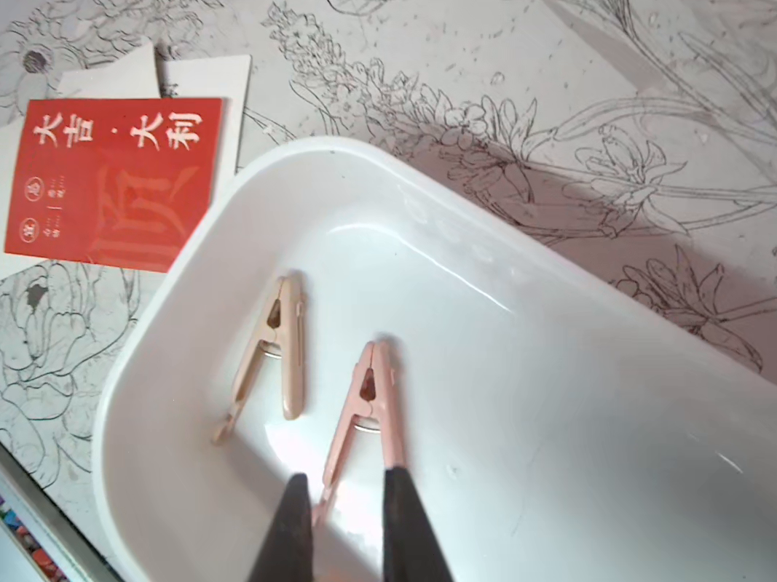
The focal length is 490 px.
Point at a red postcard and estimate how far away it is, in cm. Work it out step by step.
Position in the image: (113, 172)
Edges: (103, 264), (123, 99)
Span in pixels = √((123 − 103)² + (264 − 99)²) = 166 px
Physical span ≈ 9.2 cm
Distance from the camera = focal length × physical span ÷ span in pixels = 490 × 9.2 ÷ 166 = 27.2 cm
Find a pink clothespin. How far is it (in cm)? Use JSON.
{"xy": [370, 403], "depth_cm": 21.2}
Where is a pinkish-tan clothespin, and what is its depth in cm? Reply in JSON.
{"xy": [278, 330], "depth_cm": 23.0}
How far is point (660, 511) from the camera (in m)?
0.18
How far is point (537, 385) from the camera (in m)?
0.20
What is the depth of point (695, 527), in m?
0.17
